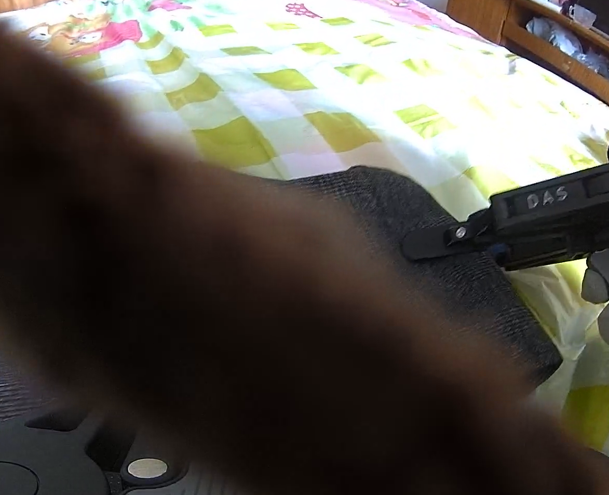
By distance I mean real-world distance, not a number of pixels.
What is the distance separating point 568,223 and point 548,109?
20.38 inches

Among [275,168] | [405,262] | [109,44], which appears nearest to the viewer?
[405,262]

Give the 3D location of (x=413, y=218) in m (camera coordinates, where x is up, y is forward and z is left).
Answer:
(0.018, 0.238, -0.069)

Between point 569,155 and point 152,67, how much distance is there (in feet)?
1.767

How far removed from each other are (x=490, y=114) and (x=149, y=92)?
402 millimetres

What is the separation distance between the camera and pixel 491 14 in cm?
127.9

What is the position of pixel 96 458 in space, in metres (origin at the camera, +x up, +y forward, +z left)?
(-0.039, 0.056, 0.037)

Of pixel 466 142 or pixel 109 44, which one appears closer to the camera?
pixel 466 142

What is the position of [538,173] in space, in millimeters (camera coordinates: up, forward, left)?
(80, 354, -251)

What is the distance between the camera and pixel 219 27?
53.7 centimetres

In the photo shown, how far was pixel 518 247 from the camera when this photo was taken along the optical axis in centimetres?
20.9

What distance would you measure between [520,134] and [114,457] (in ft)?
1.656

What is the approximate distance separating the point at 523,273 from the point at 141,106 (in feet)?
1.179

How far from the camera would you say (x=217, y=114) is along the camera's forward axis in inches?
12.81

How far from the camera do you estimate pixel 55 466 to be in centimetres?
5.0

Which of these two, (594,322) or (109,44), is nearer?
(594,322)

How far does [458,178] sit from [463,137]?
7.4cm

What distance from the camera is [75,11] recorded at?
674 millimetres

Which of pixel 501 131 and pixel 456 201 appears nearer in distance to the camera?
pixel 456 201

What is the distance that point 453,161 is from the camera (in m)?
0.344

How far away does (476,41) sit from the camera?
0.759 meters

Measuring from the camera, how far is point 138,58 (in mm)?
428

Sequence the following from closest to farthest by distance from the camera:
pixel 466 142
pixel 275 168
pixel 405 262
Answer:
1. pixel 405 262
2. pixel 275 168
3. pixel 466 142
